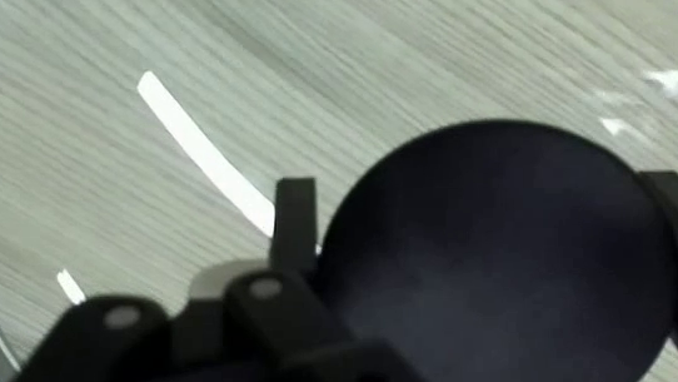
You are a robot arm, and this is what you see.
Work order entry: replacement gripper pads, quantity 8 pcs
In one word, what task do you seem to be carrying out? Grasping
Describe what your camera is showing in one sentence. A dark, round object sits by the black gripper fingers, above a pale grey surface with bright white reflections.
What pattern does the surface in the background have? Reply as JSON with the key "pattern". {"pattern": "streaked wood grain"}
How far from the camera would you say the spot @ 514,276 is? Roughly 14.2 cm.
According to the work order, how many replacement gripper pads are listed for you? The work order lists 8 pcs of replacement gripper pads.
